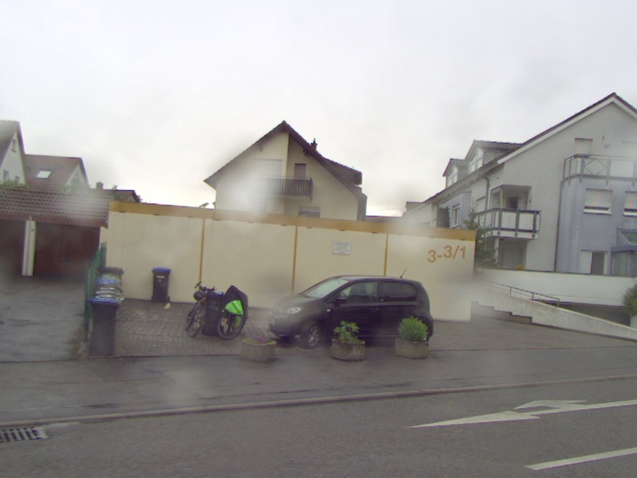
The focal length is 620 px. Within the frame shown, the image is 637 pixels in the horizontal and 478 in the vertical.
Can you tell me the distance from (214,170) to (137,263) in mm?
21823

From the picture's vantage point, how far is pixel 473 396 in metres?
8.87

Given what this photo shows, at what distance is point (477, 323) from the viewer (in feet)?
62.9

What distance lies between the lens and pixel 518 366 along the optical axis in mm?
11770

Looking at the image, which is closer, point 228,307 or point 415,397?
point 415,397

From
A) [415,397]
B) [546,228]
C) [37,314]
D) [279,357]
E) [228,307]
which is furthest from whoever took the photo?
[546,228]

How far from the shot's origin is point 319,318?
1280 cm

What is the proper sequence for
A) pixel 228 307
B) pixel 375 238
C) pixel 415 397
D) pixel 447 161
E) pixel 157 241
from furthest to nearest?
1. pixel 447 161
2. pixel 375 238
3. pixel 157 241
4. pixel 228 307
5. pixel 415 397

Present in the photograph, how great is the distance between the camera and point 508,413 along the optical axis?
25.2ft

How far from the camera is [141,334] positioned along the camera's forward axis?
11.8 meters

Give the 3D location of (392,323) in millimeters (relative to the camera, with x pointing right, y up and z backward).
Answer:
(1460, -1646, -12452)

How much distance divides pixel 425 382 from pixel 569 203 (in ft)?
80.6

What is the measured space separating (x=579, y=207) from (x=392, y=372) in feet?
79.8

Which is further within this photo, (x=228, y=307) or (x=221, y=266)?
(x=221, y=266)

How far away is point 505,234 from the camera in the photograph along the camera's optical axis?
33286mm

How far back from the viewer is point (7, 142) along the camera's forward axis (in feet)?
134

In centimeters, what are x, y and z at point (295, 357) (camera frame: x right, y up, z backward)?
(-42, -203, -1092)

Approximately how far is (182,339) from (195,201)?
8638mm

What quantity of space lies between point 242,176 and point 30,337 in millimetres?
30121

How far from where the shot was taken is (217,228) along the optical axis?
19.7m

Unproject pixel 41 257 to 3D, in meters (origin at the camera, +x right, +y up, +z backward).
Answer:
(-11.28, -0.69, -24.22)

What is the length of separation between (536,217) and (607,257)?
376cm

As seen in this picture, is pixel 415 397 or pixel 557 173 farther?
pixel 557 173
